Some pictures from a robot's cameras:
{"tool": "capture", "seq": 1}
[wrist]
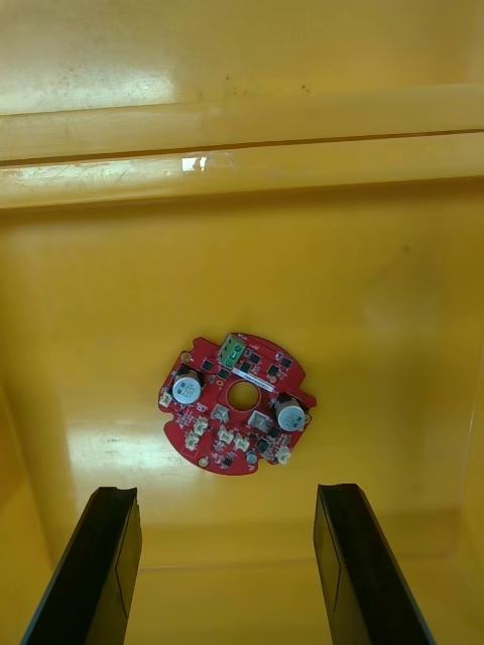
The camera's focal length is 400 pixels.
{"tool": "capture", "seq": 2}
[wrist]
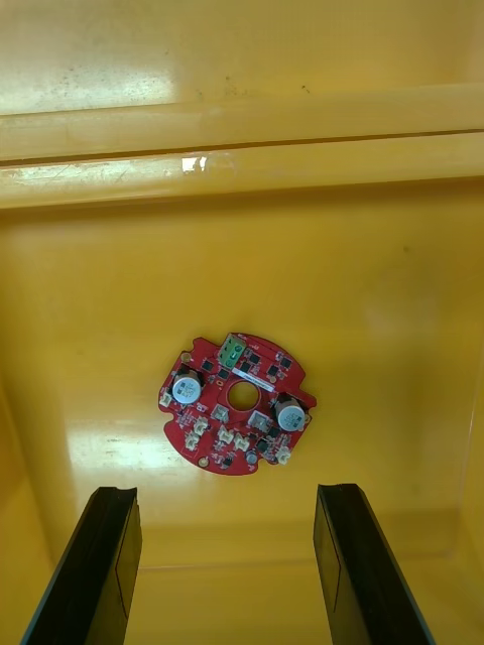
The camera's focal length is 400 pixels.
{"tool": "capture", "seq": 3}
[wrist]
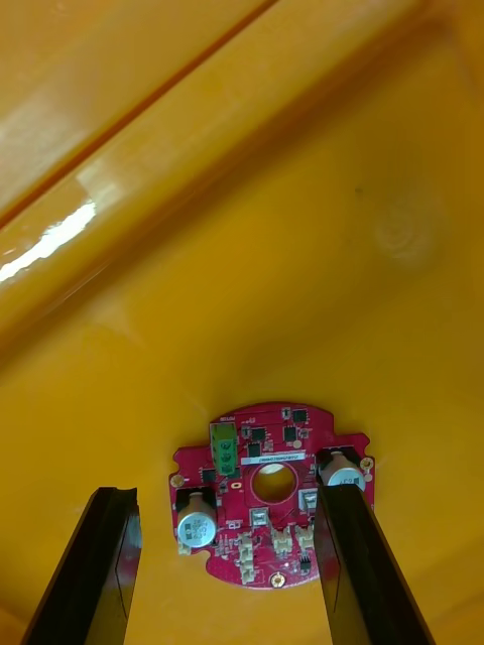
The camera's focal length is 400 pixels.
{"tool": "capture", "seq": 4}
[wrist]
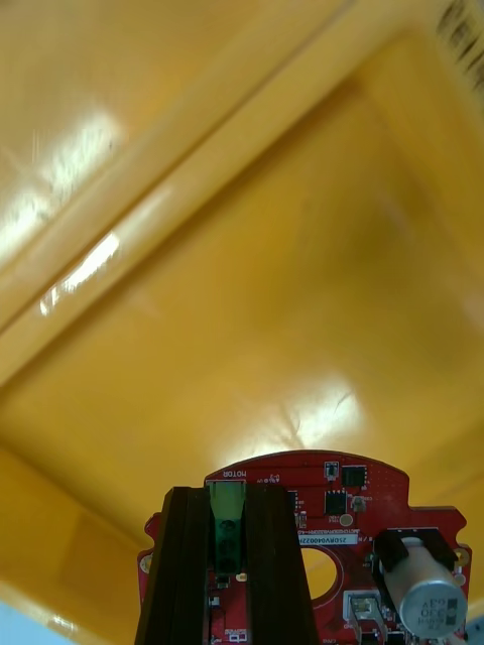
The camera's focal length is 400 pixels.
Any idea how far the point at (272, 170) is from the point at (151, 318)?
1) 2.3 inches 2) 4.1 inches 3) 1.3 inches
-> 2
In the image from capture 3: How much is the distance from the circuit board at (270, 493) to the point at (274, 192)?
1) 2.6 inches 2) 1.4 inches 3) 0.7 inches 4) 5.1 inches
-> 4
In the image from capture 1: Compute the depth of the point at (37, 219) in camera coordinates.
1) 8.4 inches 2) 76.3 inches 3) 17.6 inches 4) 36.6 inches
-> 1
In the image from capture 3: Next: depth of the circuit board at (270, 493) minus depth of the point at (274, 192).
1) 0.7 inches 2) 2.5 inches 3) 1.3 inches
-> 3
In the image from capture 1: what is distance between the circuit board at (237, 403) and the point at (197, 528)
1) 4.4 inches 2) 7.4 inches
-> 1
